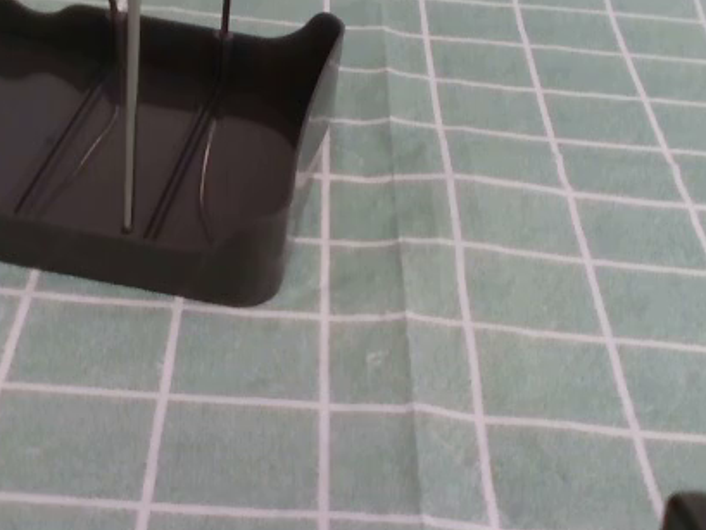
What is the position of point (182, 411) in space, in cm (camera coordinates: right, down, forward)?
(-5.2, 4.5, 31.7)

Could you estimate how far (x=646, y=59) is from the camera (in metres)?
0.520

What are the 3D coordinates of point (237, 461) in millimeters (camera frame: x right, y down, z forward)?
(-34, 58, 306)

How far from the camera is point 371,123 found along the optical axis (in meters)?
0.449

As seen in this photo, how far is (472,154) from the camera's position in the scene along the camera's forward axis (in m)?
0.441

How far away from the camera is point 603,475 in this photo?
322mm

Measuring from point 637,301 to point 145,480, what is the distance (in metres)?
0.191

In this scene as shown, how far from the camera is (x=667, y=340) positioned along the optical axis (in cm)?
37.1

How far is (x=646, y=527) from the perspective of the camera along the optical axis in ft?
1.017

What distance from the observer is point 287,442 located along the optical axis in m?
0.314

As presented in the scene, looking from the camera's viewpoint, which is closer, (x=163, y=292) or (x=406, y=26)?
(x=163, y=292)

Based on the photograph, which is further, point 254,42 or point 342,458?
point 254,42

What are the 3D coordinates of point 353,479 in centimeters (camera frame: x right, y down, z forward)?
(0.0, 6.3, 30.7)

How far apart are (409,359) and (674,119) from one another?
208 mm

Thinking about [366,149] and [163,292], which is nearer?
[163,292]

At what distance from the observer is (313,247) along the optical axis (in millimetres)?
383

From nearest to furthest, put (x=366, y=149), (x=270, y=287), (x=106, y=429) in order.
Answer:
(x=106, y=429) < (x=270, y=287) < (x=366, y=149)

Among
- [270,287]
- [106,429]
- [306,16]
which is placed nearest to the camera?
[106,429]

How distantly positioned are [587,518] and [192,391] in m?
0.125

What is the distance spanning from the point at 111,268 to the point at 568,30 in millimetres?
288

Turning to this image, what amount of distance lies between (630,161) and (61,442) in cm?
27.0

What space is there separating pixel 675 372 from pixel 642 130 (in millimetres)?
149

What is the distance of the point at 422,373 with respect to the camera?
0.343 m
